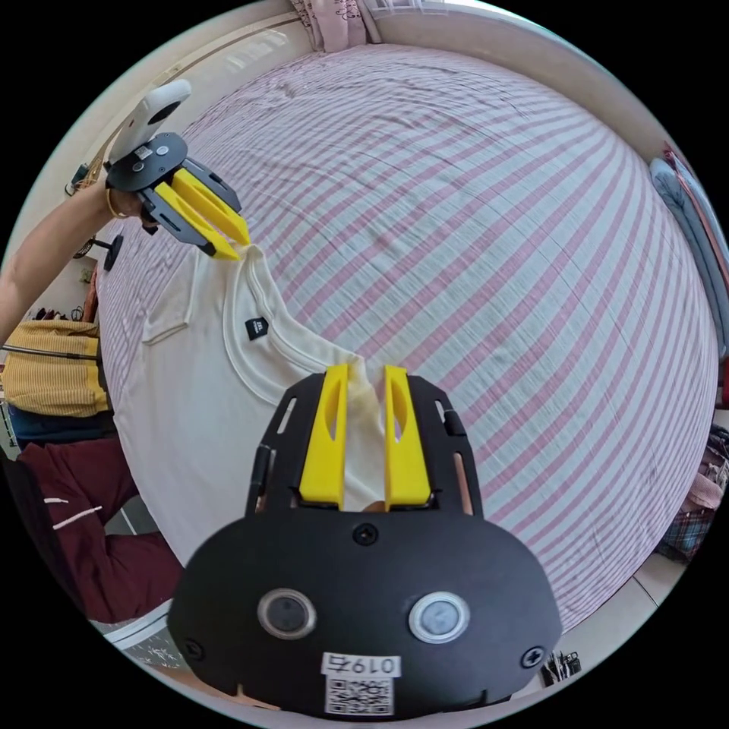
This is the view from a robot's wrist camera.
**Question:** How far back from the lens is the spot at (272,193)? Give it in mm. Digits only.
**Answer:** 292

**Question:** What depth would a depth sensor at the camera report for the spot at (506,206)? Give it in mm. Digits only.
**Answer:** 203

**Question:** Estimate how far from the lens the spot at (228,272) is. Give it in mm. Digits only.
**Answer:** 283

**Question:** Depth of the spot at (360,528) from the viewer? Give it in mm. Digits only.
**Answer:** 47

